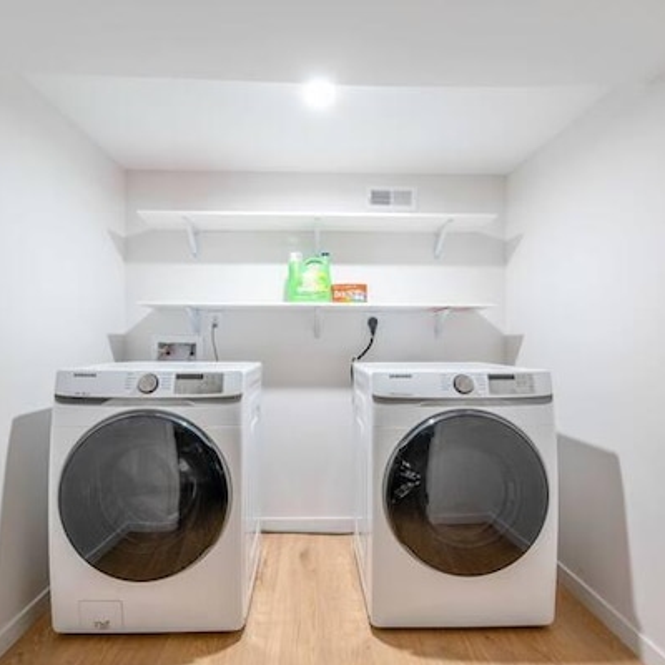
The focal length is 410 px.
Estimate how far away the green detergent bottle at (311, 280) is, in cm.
203.5
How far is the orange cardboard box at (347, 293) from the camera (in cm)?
210.2
